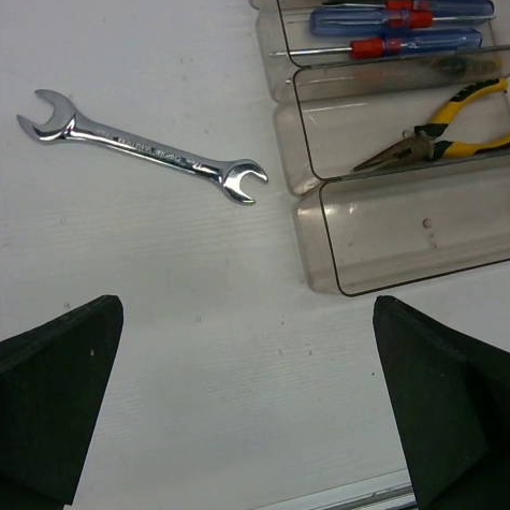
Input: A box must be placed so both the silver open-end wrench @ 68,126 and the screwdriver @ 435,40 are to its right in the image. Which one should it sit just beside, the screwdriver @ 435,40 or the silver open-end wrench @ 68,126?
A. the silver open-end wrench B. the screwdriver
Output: A.
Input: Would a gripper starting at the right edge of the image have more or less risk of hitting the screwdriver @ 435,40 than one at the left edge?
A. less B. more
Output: B.
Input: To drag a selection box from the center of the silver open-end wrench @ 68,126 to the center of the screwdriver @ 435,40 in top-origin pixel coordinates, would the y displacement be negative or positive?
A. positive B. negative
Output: B.
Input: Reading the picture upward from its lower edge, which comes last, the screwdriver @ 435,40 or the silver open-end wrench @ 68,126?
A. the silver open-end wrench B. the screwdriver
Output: B.
